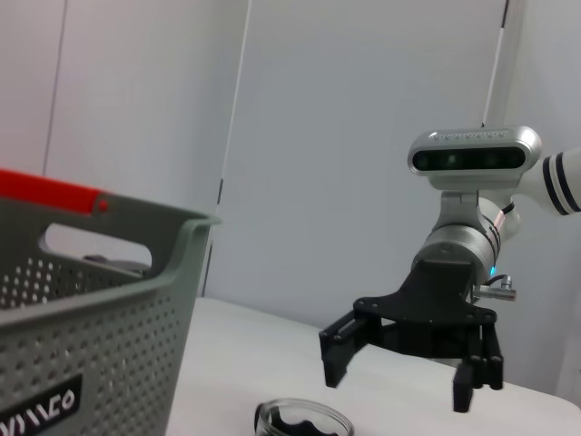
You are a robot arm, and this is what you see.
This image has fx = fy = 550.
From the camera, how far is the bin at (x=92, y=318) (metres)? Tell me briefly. Looks like 0.285 m.
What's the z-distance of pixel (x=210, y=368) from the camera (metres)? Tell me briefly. I'd estimate 0.625 m.
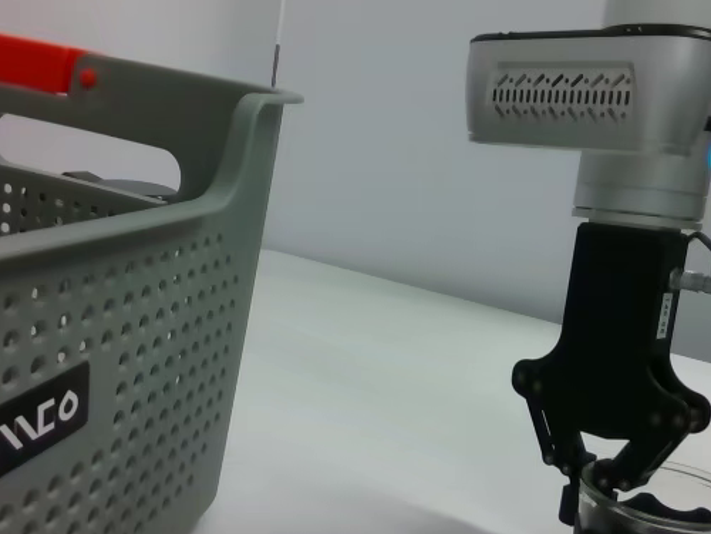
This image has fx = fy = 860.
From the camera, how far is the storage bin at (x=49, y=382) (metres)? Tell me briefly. Looks like 0.241 m.
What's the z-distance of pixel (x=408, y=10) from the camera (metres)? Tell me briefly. I'd estimate 0.825 m.
